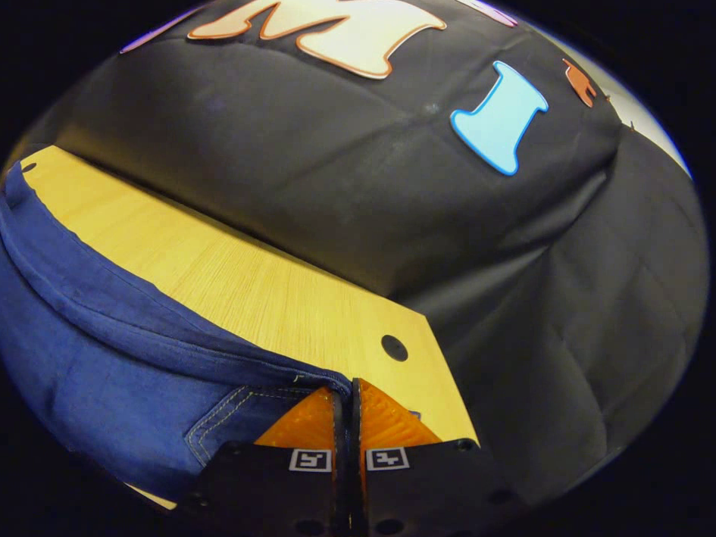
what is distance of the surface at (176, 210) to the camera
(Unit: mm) 300 millimetres.
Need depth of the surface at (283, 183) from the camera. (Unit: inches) 12 inches.
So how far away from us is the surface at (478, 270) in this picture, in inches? 23 inches.
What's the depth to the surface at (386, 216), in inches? 15 inches.
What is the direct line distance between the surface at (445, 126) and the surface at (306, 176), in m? 0.23 metres.
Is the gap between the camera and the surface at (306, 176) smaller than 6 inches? Nope.
